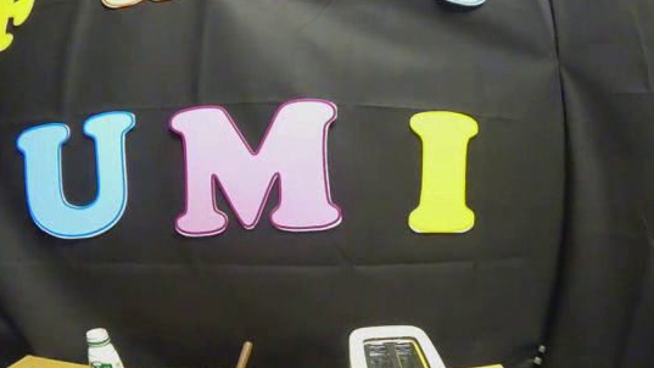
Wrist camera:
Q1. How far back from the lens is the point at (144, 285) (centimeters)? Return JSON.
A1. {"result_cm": 83.0}

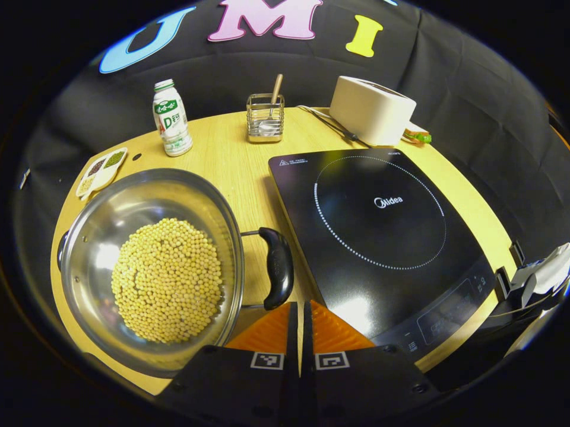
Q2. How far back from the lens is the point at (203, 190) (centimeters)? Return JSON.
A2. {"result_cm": 20.1}

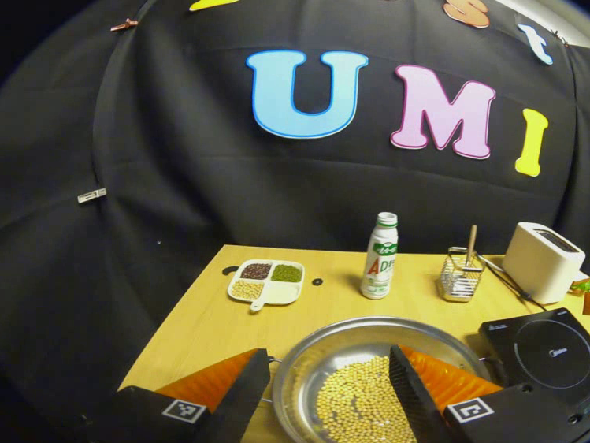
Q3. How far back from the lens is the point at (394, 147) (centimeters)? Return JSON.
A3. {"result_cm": 65.6}

